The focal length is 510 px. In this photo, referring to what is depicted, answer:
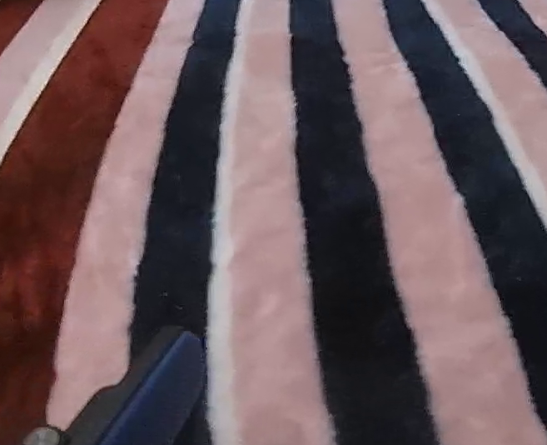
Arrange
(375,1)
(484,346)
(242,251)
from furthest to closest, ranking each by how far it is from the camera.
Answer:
(375,1) → (242,251) → (484,346)

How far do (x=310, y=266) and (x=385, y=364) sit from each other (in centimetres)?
5.0

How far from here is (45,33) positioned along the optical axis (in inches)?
15.30

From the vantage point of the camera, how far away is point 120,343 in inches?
7.25

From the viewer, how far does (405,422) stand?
148 mm

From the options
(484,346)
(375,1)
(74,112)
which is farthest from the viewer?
(375,1)

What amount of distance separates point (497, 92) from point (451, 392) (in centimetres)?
17.1

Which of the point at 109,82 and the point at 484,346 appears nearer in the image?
the point at 484,346

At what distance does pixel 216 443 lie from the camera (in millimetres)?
154

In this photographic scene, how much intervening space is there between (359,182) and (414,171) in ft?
0.08

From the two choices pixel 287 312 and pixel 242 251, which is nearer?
pixel 287 312

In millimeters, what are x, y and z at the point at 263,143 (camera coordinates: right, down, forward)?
(-5, -38, 247)

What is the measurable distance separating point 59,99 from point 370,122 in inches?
8.04

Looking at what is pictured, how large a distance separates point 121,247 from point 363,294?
105mm

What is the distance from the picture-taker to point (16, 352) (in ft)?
0.61

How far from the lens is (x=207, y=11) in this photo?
1.199 feet

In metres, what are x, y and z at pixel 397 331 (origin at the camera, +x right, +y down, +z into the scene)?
(0.041, 0.038, 0.170)

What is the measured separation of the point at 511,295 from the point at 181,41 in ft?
0.89

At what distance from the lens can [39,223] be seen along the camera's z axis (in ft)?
0.77

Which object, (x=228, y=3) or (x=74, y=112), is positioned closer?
(x=74, y=112)

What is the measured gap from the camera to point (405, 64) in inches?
10.90

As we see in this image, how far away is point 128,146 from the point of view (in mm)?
264

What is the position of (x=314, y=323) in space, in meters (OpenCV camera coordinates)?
(0.013, 0.035, 0.177)
